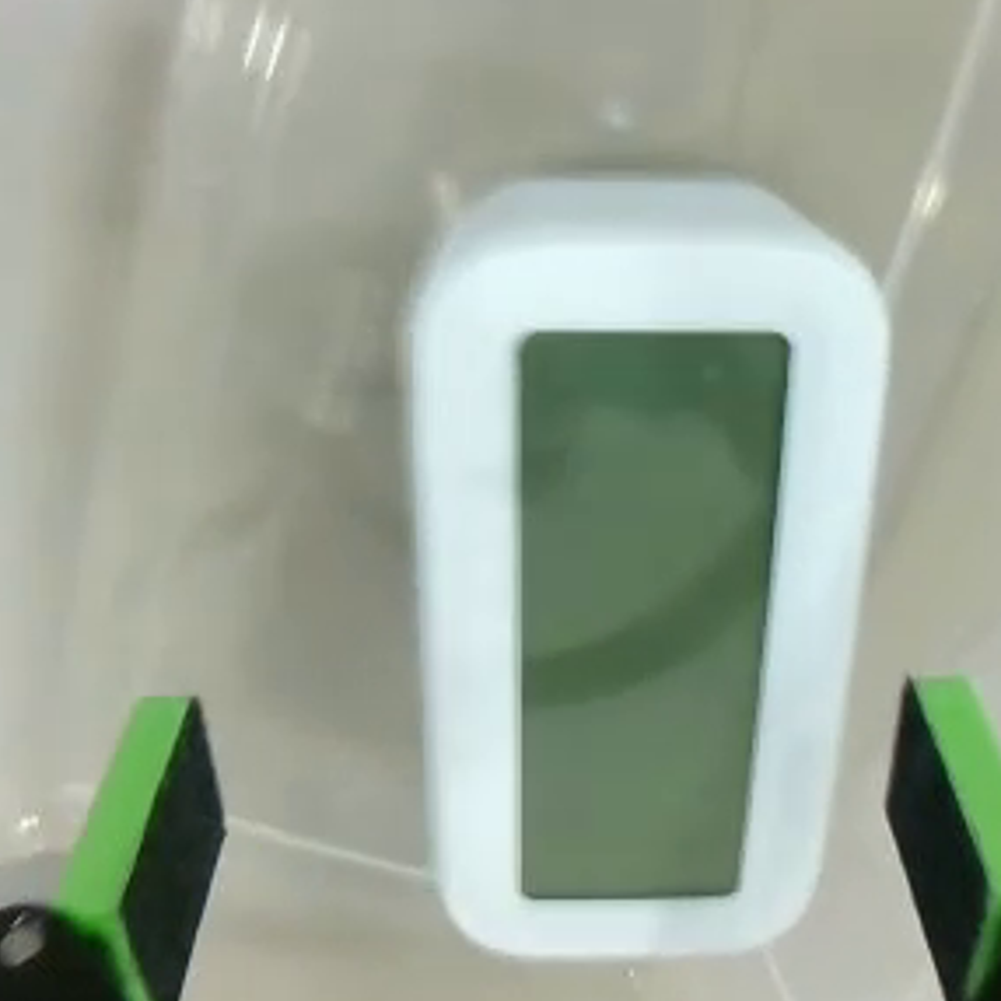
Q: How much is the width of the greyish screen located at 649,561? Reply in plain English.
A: The breadth of the greyish screen located at 649,561 is about 1.6 inches.
